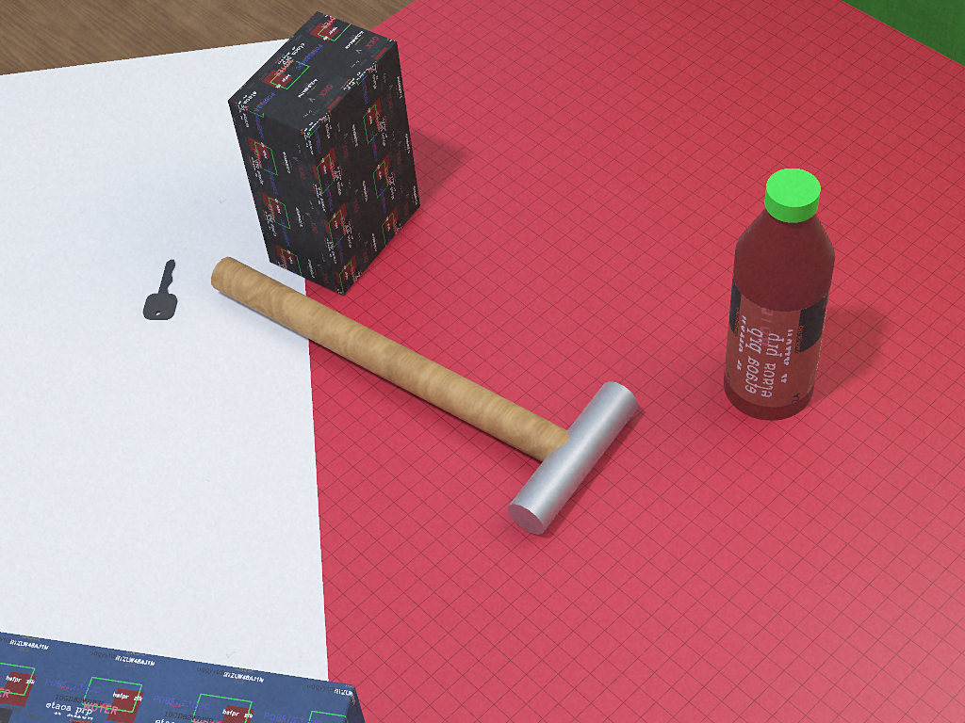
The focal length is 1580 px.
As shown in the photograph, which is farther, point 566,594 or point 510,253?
point 510,253

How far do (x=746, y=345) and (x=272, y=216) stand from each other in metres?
0.34

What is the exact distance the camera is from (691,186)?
1.15m

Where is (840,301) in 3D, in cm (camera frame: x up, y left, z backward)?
(4.1, -24.3, -107.7)

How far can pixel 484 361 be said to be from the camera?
41.95 inches

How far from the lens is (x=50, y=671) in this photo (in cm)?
76.5

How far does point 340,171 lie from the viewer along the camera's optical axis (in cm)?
103.6

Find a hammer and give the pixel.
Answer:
[450, 393]

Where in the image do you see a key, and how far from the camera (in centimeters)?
(162, 297), 111.4 centimeters

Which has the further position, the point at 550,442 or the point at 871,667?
the point at 550,442

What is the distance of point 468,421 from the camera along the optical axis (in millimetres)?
1020

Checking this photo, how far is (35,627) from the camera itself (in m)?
0.96

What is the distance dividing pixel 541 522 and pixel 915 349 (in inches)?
11.24

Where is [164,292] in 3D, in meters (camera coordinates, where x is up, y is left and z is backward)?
(0.049, 0.224, -1.118)

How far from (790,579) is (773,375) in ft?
0.42

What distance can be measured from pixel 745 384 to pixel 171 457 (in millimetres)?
374

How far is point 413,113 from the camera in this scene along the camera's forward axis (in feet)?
4.00

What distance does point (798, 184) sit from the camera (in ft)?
2.93

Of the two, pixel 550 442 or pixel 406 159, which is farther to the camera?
pixel 406 159
